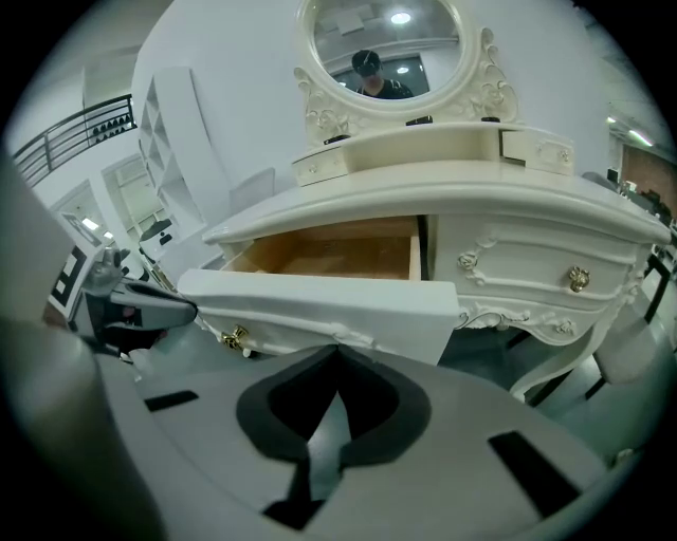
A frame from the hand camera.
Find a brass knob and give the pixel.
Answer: (235,338)
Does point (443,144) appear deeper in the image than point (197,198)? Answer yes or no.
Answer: no
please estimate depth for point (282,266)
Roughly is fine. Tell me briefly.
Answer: By my estimate, point (282,266) is 365 mm from the camera.
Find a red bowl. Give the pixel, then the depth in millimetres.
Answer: I don't see a red bowl.
